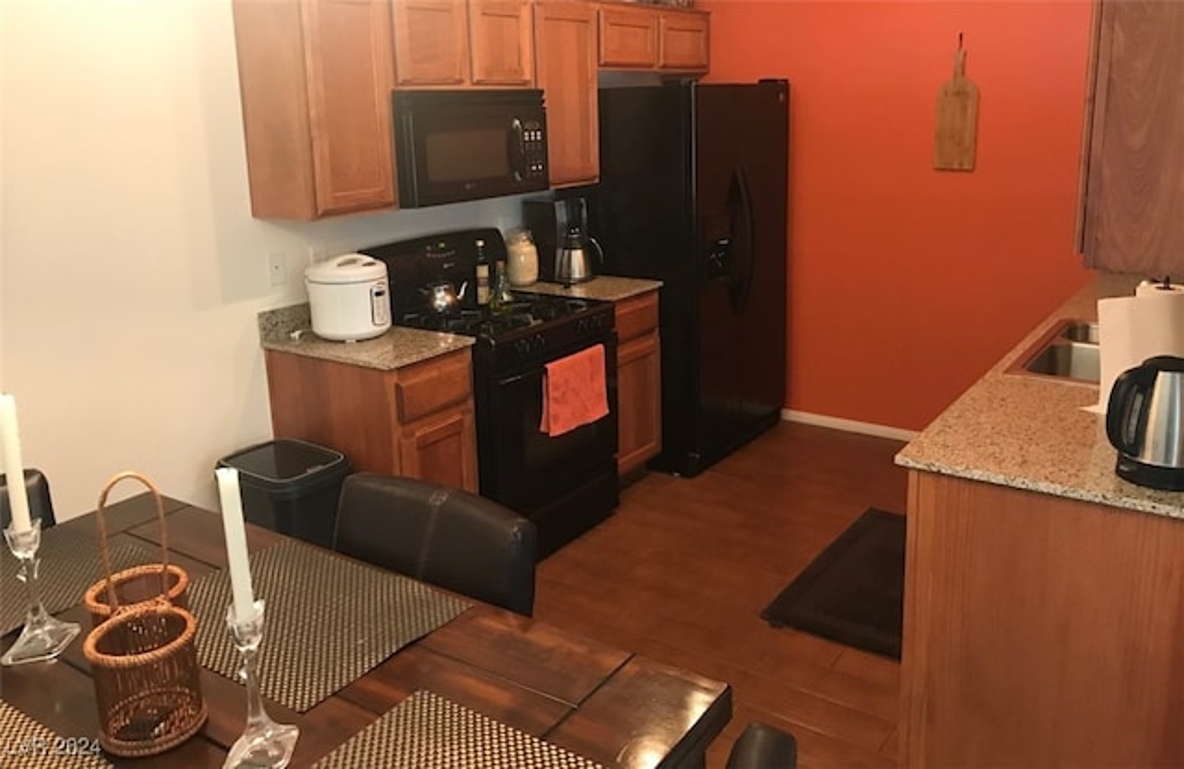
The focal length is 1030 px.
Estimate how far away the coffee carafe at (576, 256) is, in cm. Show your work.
Endpoints: (576, 225), (576, 284)
True span ≈ 25.2 cm
Apparent span = 284 − 225 = 59 px
Distance = focal length × true span / apparent span = 1030 × 25.2 / 59 = 439.9 cm
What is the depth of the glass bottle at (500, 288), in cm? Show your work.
Endpoints: (503, 260), (499, 310)
True span ≈ 20.4 cm
Apparent span = √((503 − 499)² + (310 − 260)²) = 50 px
Distance = focal length × true span / apparent span = 1030 × 20.4 / 50 = 420.2 cm
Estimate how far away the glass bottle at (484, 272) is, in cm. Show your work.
Endpoints: (480, 239), (484, 305)
True span ≈ 26.5 cm
Apparent span = √((484 − 480)² + (305 − 239)²) = 66 px
Distance = focal length × true span / apparent span = 1030 × 26.5 / 66 = 413.6 cm
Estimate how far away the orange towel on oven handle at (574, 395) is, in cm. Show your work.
Endpoints: (603, 344), (543, 433)
True span ≈ 40.1 cm
Apparent span = √((603 − 543)² + (433 − 344)²) = 107 px
Distance = focal length × true span / apparent span = 1030 × 40.1 / 107 = 386.0 cm
